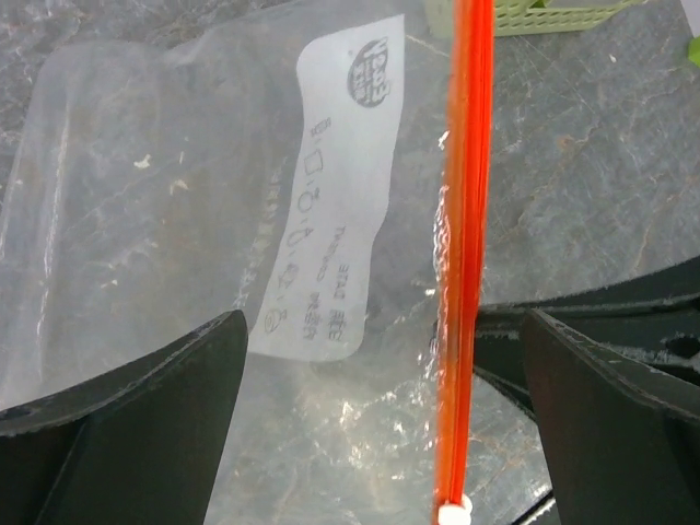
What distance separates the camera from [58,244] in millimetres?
286

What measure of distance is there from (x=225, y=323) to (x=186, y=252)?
0.188m

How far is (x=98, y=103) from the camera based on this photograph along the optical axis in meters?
0.302

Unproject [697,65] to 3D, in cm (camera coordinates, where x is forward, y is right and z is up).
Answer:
(50.9, 40.0, 22.8)

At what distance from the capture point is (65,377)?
0.280m

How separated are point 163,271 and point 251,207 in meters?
0.069

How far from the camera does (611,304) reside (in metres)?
0.154

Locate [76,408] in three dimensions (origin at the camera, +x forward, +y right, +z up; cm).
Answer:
(8.0, -4.4, -2.4)

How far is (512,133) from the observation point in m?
0.406

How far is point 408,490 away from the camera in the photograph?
33.9 centimetres

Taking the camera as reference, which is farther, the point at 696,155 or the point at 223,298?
the point at 696,155

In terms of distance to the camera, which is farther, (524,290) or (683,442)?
(524,290)

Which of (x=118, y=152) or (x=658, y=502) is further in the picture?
(x=118, y=152)

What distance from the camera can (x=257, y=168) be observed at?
1.080ft

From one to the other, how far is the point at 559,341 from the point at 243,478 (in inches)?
9.99

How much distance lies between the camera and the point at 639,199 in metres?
0.452

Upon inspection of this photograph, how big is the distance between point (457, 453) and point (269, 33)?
30.4cm
